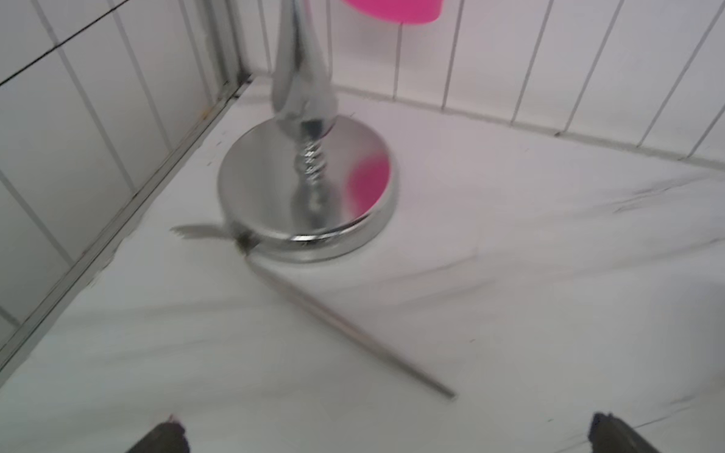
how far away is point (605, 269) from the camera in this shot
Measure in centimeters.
About 30.8 cm.

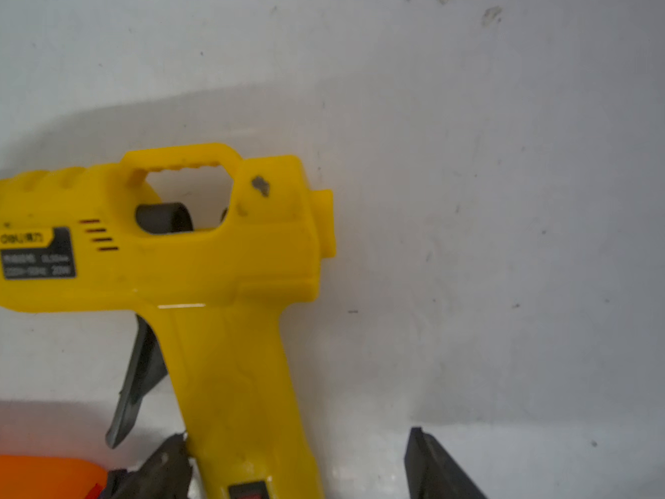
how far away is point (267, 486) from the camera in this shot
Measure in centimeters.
About 8.3 cm.

